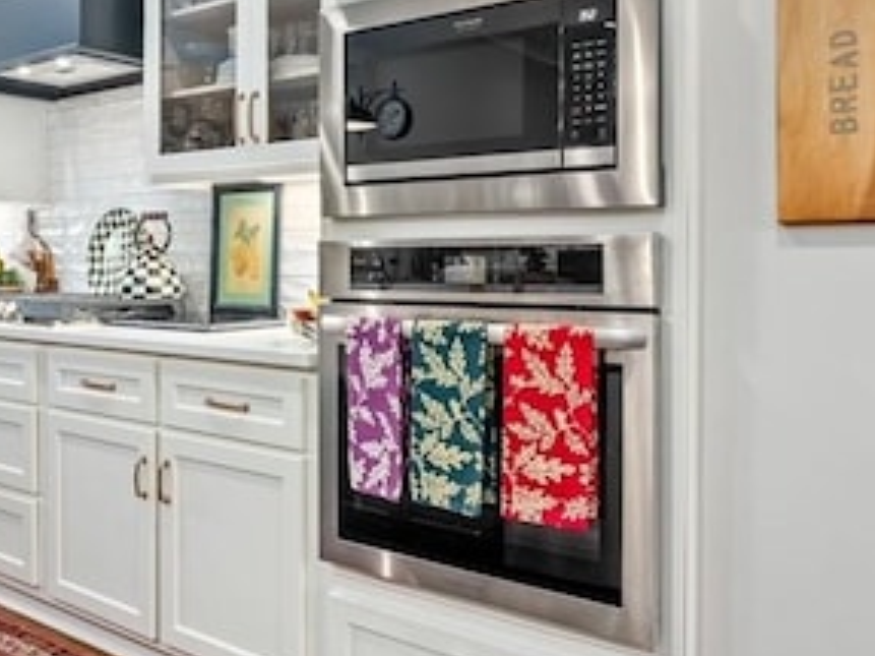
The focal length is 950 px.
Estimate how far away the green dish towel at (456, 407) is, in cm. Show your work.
Opposite edges: (452, 320), (449, 514)
Physical size ≈ 37.5 cm
Apparent size = √((452 − 449)² + (514 − 320)²) = 194 px
Distance = focal length × physical size ÷ apparent size = 950 × 37.5 ÷ 194 = 183.6 cm
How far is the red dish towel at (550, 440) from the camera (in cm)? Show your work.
Opposite edges: (550, 324), (550, 529)
Physical size ≈ 36.8 cm
Apparent size = 529 − 324 = 205 px
Distance = focal length × physical size ÷ apparent size = 950 × 36.8 ÷ 205 = 170.5 cm
